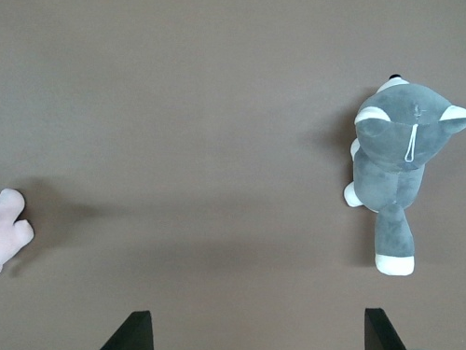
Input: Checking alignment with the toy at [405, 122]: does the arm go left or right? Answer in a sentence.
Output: Aligning the TCP with the toy at [405, 122] requires a shift to the right.
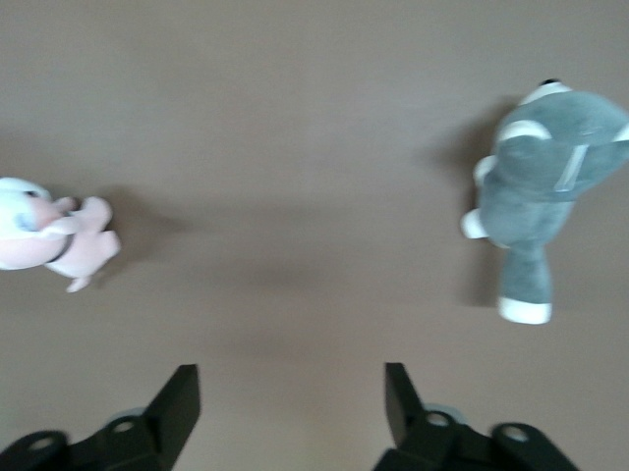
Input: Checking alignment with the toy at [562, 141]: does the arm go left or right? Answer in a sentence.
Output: Aligning the TCP with the toy at [562, 141] requires a shift to the right.
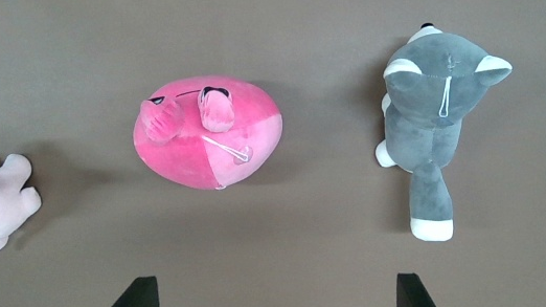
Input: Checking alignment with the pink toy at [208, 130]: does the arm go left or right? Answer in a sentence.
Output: Aligning the TCP with the pink toy at [208, 130] requires a shift to the left.
